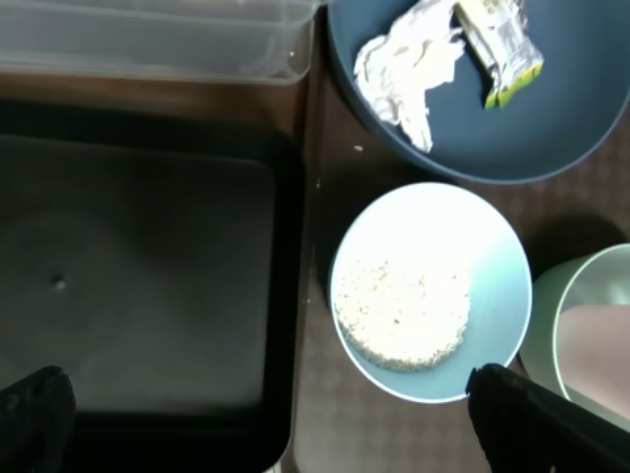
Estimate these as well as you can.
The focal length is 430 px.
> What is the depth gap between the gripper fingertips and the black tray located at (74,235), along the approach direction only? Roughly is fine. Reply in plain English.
Around 15 centimetres forward.
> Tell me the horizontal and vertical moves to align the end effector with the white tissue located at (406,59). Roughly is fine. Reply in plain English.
About 8 centimetres right and 5 centimetres up.
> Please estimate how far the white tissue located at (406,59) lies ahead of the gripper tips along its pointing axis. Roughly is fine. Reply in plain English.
Around 21 centimetres forward.
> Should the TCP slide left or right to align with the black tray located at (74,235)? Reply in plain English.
From what I can see, left.
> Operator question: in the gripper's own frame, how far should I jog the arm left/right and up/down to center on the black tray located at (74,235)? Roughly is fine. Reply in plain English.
Move the gripper 11 centimetres left and 4 centimetres down.
